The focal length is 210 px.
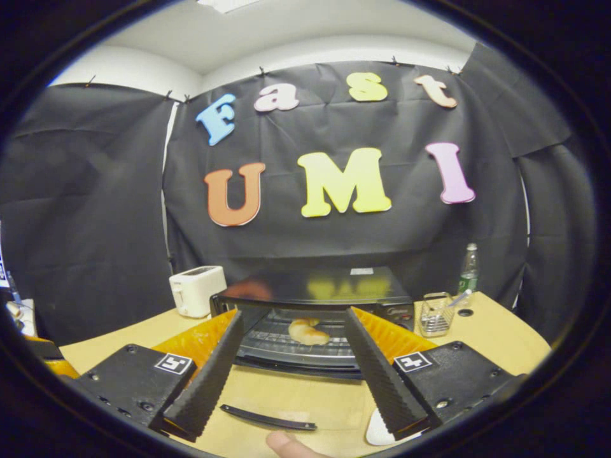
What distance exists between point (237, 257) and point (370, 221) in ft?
1.92

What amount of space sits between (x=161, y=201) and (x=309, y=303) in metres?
1.07

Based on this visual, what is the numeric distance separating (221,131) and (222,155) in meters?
0.18

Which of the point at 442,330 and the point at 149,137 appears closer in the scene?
the point at 442,330

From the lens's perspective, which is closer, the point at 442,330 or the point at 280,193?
the point at 442,330

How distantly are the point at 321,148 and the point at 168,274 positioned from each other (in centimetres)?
106.5

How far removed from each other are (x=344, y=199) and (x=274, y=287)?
54.4 centimetres

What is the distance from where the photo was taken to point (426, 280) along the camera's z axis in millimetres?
680

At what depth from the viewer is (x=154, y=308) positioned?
752 mm

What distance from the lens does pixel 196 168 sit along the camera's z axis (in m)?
0.94

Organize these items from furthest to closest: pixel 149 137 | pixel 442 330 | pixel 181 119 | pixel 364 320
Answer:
pixel 181 119, pixel 149 137, pixel 442 330, pixel 364 320

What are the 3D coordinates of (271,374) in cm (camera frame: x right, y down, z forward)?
(-6.1, 32.6, 29.8)

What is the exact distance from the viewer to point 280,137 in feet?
2.84

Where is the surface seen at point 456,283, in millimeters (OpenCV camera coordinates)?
(629, 246, 637)

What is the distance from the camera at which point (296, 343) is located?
1.163 feet

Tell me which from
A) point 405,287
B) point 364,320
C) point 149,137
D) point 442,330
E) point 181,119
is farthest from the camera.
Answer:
point 181,119

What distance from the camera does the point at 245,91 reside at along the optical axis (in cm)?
93.0

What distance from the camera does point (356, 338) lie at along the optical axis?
0.12 metres

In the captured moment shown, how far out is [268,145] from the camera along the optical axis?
2.834ft

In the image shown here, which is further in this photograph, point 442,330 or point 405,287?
point 405,287

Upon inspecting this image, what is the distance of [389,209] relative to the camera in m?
0.74

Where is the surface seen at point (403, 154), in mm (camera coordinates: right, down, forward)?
(422, -357, 740)

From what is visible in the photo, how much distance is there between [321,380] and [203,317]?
1.458ft
